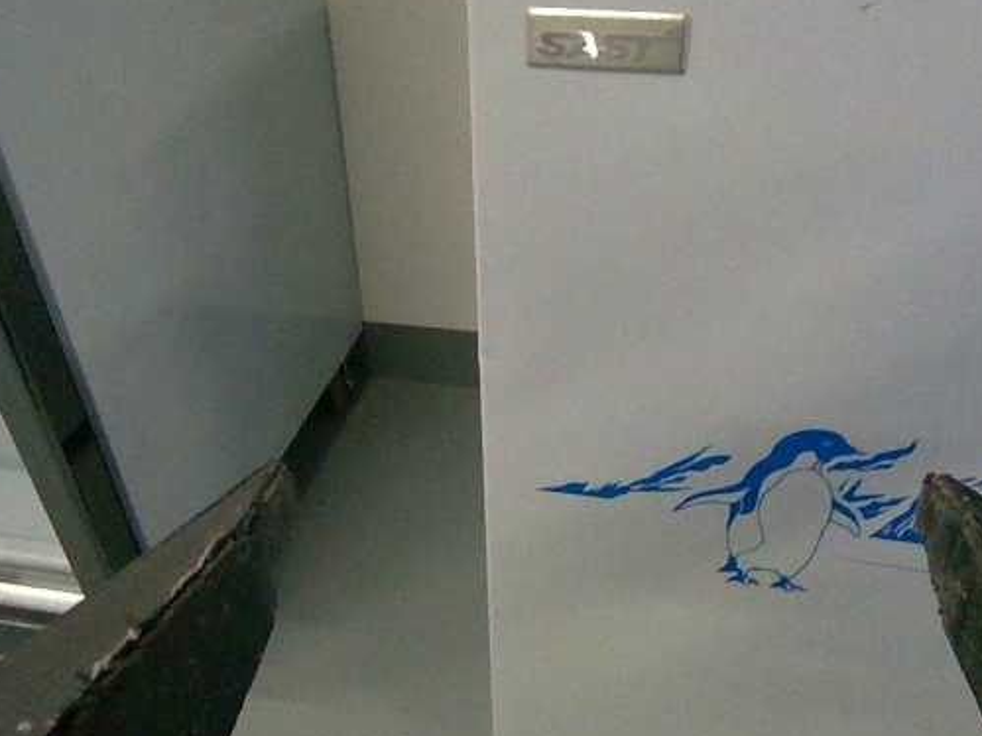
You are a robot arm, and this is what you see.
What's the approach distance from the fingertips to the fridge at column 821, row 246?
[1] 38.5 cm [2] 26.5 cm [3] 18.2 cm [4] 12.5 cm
[2]
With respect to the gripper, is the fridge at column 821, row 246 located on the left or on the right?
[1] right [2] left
[1]
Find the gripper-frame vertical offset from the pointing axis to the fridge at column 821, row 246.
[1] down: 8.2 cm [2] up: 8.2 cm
[1]
